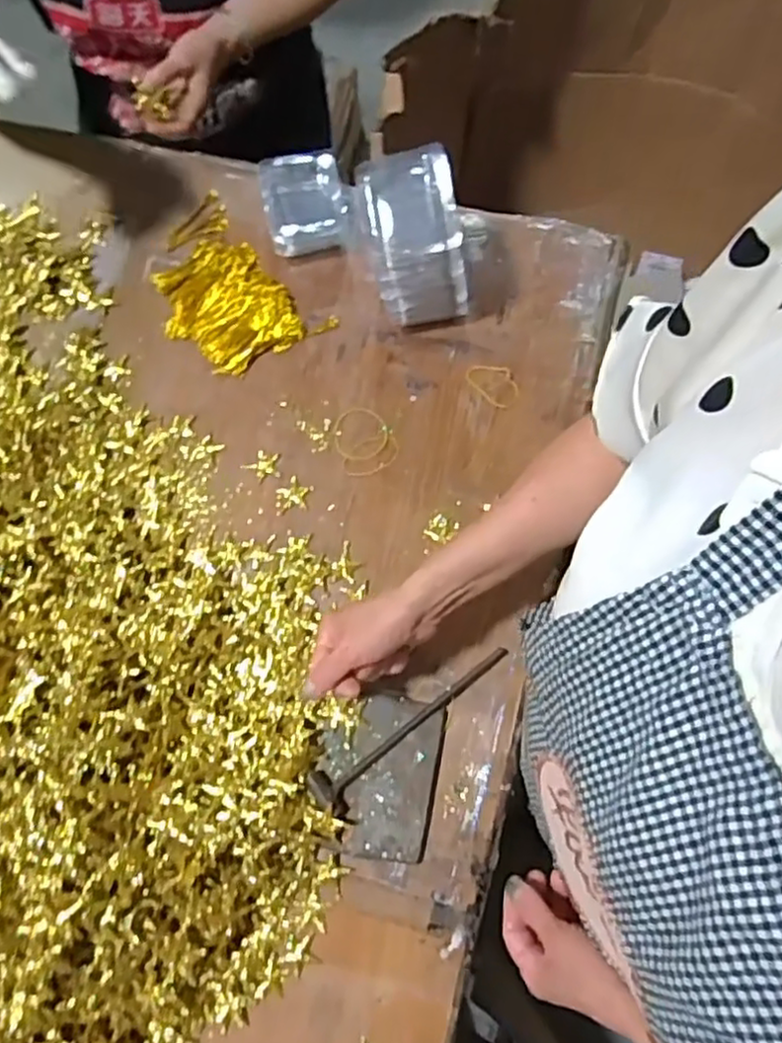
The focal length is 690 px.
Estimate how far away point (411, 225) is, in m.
0.615
